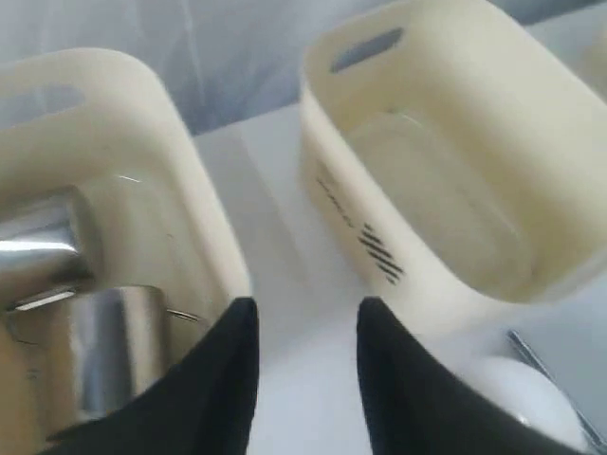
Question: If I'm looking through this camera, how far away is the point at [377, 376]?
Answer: 93 millimeters.

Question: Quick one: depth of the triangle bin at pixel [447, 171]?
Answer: 479 millimeters.

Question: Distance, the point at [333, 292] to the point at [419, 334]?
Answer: 77 millimeters.

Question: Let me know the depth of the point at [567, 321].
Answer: 403 millimeters.

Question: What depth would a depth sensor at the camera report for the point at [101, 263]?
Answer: 389 millimeters.

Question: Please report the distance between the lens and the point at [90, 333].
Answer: 293 millimeters.

